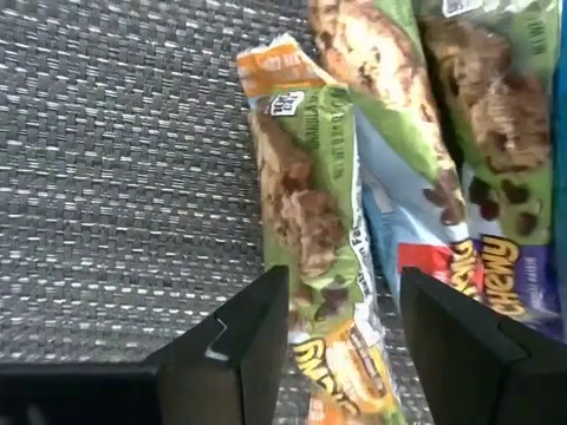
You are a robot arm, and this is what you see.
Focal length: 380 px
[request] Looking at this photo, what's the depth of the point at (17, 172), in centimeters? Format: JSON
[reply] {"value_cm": 12.1}
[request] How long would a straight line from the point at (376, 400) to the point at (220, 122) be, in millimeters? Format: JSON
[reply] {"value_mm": 99}
